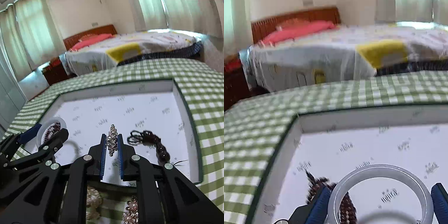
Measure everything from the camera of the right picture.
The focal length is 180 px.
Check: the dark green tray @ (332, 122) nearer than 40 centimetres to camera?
Yes

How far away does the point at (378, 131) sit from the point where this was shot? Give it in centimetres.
About 24.5 centimetres

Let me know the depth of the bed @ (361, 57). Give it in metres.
About 0.515 metres

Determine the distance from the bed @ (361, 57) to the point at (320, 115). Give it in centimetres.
About 31.6 centimetres

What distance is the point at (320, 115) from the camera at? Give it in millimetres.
About 262 millimetres

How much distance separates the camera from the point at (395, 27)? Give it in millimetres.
About 1388 millimetres

